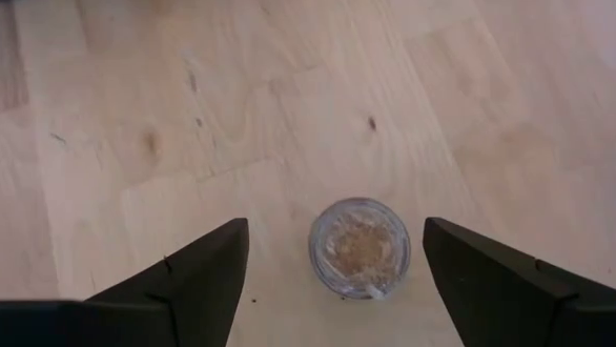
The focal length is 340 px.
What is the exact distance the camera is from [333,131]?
0.194 meters

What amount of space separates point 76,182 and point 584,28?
310mm

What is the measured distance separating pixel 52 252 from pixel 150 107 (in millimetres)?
104

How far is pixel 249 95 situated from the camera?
8.01 inches

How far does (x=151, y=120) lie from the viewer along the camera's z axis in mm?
207

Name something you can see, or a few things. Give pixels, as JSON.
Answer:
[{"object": "small spice jar", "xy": [361, 247]}]

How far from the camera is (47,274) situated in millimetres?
195

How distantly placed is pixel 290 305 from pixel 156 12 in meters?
0.203

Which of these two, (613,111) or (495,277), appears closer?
(495,277)

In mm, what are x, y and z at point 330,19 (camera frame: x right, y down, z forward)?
(14, -94, 208)

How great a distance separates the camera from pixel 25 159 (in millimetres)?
210

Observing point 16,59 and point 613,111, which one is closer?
point 613,111

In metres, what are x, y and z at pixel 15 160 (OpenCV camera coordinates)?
(-0.187, -0.008, 0.211)

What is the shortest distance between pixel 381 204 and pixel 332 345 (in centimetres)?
7.7

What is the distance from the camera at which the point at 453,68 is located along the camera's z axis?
19.4 cm

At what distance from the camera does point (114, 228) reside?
196 mm

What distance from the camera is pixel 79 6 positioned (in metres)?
0.227
